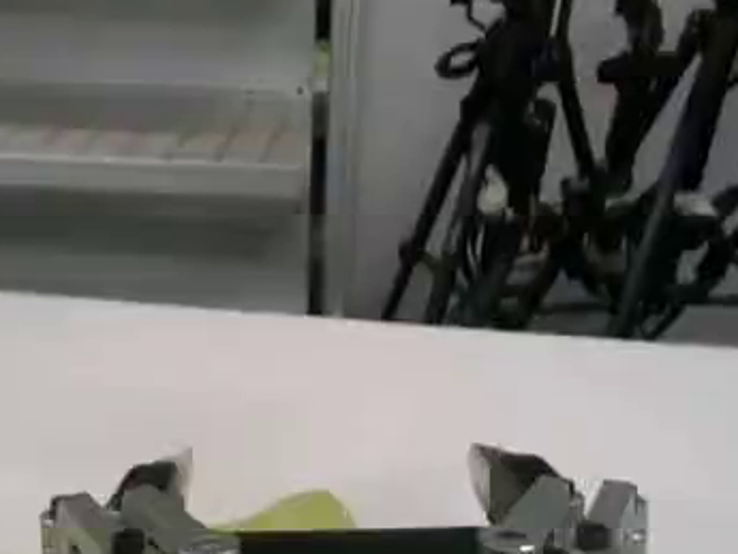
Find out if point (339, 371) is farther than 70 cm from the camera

No.

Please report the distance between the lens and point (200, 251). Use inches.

It's roughly 48 in from the lens.

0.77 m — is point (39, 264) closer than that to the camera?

No.

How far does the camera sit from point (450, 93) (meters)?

1.24 m or so.

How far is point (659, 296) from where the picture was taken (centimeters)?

The depth is 109 cm.

